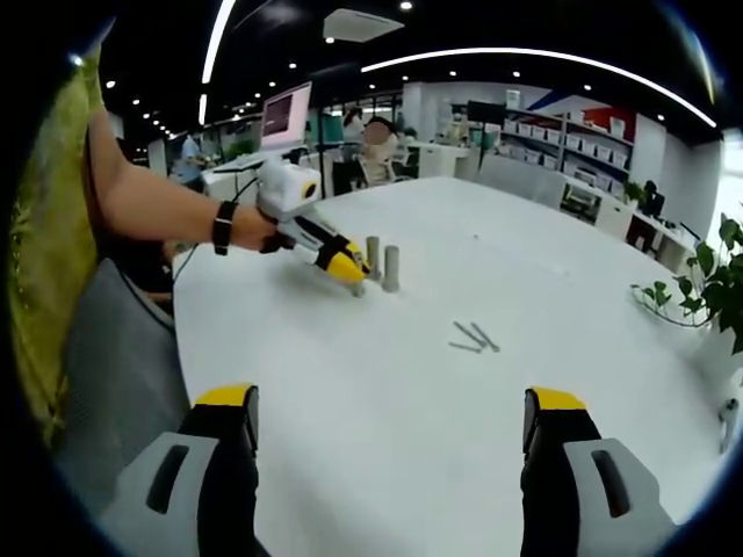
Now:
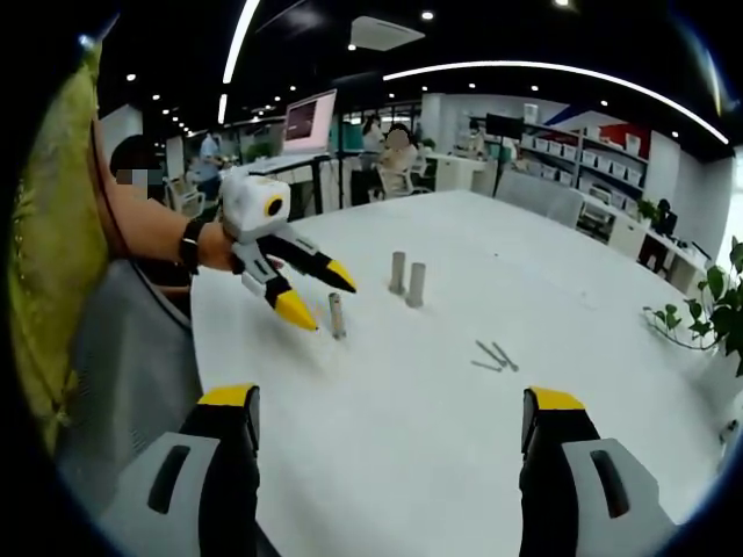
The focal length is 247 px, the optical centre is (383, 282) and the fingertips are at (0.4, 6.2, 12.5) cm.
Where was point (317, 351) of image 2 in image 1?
[297, 340]
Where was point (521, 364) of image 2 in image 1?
[502, 345]
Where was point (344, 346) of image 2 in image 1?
[323, 334]
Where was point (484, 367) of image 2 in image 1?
[463, 348]
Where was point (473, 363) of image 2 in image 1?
[451, 345]
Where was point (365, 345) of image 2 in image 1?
[343, 331]
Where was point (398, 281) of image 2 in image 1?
[374, 266]
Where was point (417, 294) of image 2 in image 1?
[392, 278]
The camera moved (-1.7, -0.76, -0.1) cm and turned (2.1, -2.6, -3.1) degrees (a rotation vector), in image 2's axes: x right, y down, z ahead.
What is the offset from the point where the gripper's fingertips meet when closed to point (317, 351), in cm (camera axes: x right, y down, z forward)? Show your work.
In image 1: (297, 340)
Lens distortion: too large to triangulate
Estimated depth ~ 27.9 cm
Right of the camera ~ -7.8 cm
Down from the camera ~ 8.1 cm
From the fingertips = (right, down, depth) - fingertips = (-7.8, 8.1, 27.9) - (0.4, 6.2, 12.5) = (-8.2, 1.9, 15.4) cm
Between the fingers? no
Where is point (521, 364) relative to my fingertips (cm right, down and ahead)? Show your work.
In image 1: (502, 345)
Lens distortion: too large to triangulate
Estimated depth ~ 25.8 cm
Right of the camera ~ 17.1 cm
Down from the camera ~ 10.1 cm
From the fingertips = (right, down, depth) - fingertips = (17.1, 10.1, 25.8) - (0.4, 6.2, 12.5) = (16.7, 3.9, 13.3) cm
Between the fingers? no
